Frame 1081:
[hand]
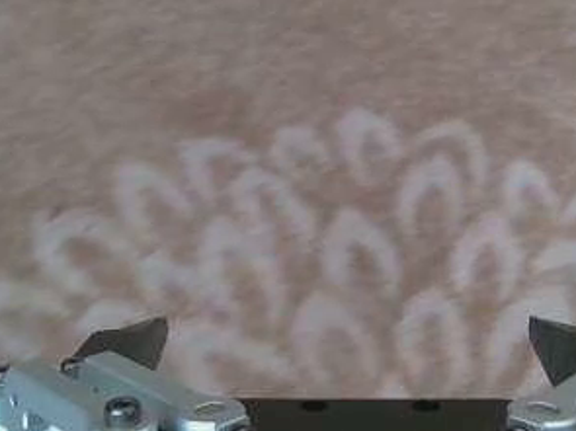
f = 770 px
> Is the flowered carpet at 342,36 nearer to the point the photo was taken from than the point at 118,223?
No.
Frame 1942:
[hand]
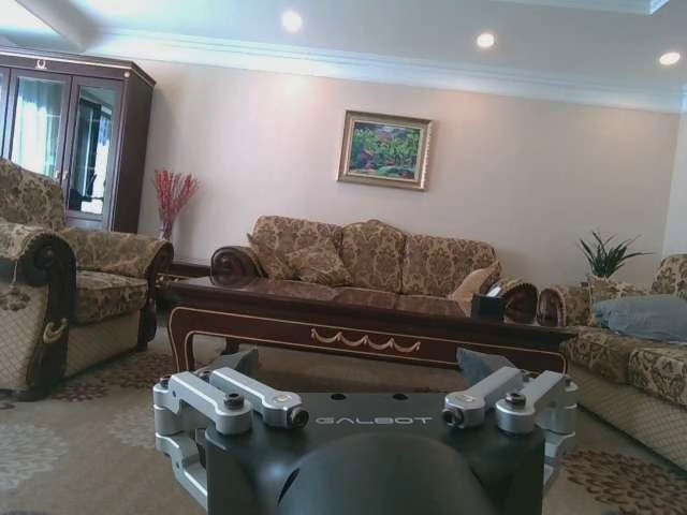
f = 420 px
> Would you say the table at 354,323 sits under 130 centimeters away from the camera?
No.
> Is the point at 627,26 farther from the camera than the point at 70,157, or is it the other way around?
point at 70,157
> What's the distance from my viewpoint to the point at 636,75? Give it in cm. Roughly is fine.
359
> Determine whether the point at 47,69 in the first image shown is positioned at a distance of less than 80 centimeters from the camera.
Yes.
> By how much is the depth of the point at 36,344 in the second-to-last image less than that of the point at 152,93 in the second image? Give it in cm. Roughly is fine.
353
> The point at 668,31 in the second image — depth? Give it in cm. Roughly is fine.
298
